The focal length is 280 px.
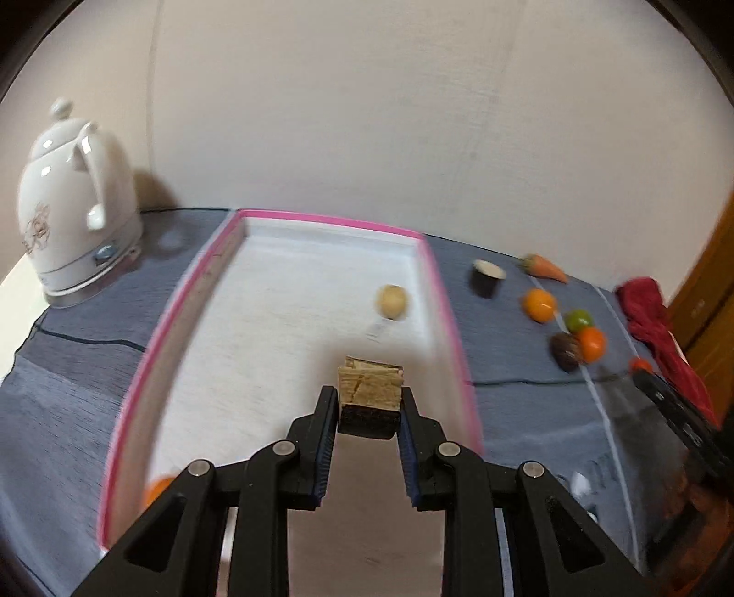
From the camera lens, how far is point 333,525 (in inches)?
4.57

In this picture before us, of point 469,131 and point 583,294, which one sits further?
point 583,294

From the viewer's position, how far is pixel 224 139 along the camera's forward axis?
236 millimetres

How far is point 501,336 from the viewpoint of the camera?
0.240 meters

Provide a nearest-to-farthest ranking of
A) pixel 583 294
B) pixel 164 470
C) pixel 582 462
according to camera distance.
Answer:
pixel 164 470 < pixel 582 462 < pixel 583 294

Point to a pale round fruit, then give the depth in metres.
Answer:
[392,301], 0.211 metres

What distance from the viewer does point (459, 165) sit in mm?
271

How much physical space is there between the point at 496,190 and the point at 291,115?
251 mm

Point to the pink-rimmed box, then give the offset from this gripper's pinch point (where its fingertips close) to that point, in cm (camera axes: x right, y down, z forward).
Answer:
(330, 223), offset (-3.3, -13.1, 13.6)

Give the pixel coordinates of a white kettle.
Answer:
(74, 207)

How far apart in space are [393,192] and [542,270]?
8.93 inches

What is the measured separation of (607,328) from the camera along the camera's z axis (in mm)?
305

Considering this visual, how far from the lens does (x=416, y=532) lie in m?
0.119

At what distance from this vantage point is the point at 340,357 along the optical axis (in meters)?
0.190

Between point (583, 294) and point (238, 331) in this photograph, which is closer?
point (238, 331)

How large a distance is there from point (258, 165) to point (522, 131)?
0.305 m

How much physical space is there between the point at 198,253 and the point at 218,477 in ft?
0.787

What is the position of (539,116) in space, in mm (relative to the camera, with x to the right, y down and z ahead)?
(201, -234, 213)

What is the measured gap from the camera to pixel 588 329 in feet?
0.768

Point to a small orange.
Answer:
(158, 489)

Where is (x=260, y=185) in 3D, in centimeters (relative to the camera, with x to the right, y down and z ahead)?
(-12.1, -15.6, 28.4)
